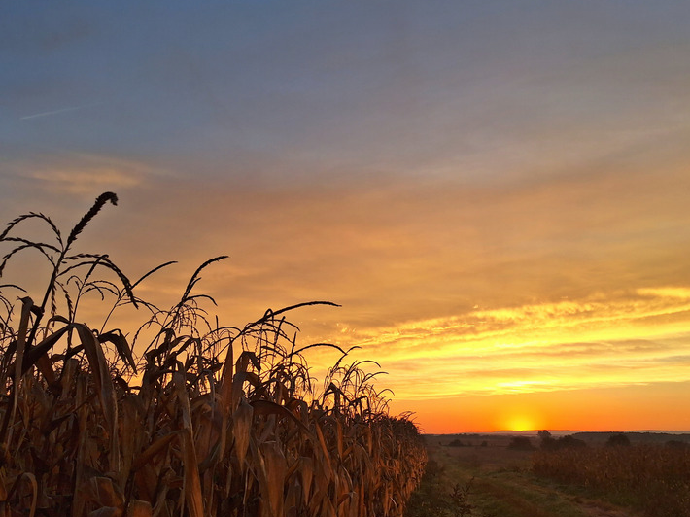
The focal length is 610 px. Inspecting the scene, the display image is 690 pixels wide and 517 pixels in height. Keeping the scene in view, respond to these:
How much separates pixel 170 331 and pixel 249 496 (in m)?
1.12

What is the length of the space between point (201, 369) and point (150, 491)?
654 mm

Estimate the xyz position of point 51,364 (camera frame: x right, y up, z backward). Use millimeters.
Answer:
(-1030, -374, -2210)

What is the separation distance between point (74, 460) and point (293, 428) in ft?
6.97

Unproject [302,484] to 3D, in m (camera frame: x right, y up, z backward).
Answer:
(-0.27, -1.47, -4.02)

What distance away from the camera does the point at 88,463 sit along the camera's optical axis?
9.39 ft

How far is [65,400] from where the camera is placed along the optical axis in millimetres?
2984

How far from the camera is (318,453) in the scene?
4.34 m

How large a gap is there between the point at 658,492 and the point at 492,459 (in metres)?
48.9

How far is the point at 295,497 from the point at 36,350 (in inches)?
82.4

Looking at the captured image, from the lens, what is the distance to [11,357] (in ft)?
7.18

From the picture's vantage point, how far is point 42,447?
3.09m

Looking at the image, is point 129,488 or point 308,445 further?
point 308,445

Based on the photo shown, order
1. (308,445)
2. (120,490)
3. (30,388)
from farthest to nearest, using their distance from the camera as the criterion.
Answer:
1. (308,445)
2. (30,388)
3. (120,490)

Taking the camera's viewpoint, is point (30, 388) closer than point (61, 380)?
No

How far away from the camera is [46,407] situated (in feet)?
9.56

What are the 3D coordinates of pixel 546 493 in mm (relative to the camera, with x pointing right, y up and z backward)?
(8459, -9841, -25519)

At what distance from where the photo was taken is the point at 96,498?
2224mm

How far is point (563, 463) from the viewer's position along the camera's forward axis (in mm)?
32742

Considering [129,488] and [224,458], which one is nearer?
[129,488]

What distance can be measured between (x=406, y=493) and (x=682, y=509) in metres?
8.63

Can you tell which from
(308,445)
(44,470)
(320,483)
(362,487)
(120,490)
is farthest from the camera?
(362,487)

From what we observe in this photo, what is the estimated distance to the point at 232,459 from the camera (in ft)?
10.1
